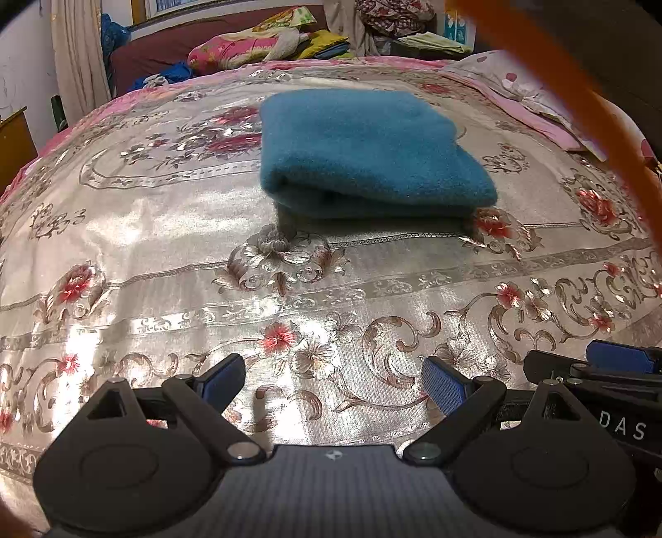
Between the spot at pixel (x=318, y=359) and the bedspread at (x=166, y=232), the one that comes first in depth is the spot at pixel (x=318, y=359).
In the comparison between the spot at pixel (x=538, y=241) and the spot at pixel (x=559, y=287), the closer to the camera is the spot at pixel (x=559, y=287).
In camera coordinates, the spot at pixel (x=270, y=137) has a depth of 26.5 cm.
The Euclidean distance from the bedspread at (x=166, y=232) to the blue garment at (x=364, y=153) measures 21.2 cm.
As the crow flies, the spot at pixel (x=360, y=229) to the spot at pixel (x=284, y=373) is 15.2 cm.
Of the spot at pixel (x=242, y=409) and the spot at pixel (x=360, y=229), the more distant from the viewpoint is the spot at pixel (x=360, y=229).
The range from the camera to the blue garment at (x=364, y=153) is 25.9 cm.
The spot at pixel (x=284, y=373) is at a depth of 18.8 cm.
